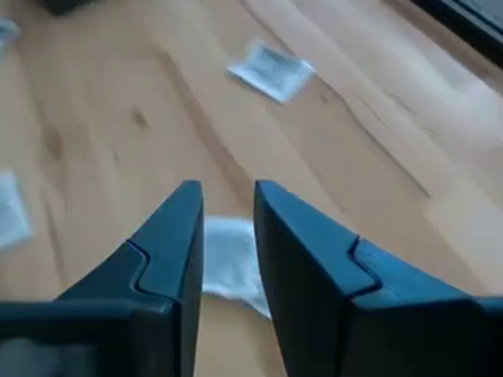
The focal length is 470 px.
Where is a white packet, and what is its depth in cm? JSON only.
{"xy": [271, 70], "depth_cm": 38.6}
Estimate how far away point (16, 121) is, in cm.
37.4
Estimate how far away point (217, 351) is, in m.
0.247
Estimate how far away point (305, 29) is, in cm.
42.0
